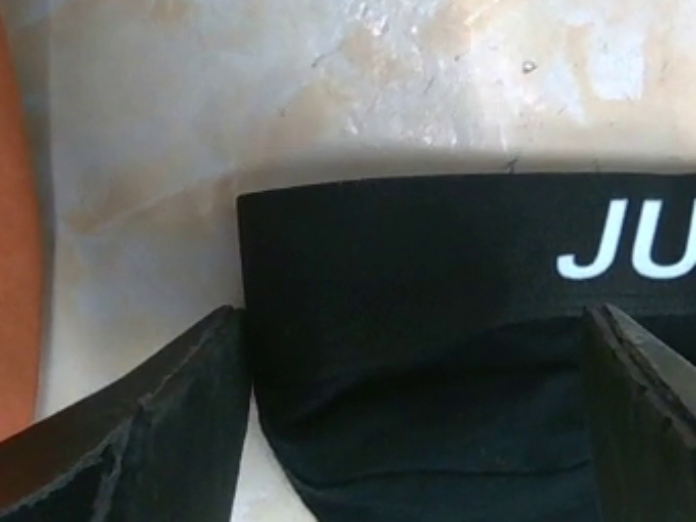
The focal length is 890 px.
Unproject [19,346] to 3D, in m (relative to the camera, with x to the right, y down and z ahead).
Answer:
(-0.050, 0.013, 0.140)

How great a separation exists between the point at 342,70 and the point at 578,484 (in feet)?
0.323

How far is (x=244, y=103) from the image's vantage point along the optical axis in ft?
0.472

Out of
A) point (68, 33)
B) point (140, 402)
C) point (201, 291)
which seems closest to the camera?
point (140, 402)

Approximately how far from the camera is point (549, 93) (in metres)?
0.161

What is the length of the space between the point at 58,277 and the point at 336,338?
0.047 meters

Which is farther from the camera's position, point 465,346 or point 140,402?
point 465,346

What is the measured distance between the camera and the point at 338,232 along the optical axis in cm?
15.2

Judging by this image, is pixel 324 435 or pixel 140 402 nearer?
pixel 140 402

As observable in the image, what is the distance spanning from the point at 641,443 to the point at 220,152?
0.080 meters

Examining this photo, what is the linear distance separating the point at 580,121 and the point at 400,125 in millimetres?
37

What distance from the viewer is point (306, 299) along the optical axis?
0.500ft

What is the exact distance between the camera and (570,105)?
0.163 metres

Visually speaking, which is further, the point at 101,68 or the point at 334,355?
the point at 334,355

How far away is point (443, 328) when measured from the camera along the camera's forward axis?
0.161 meters

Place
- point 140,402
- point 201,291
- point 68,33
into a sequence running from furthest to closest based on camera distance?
point 201,291 > point 68,33 > point 140,402

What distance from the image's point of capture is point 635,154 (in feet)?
0.563

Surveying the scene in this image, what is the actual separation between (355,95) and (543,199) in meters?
0.041

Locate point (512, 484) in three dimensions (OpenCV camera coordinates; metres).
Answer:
(0.033, 0.044, 0.176)

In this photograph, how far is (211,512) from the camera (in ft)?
0.402

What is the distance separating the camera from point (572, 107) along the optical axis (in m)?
0.164

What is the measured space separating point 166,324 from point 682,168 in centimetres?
10.6

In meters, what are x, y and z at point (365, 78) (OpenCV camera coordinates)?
(0.003, -0.031, 0.149)
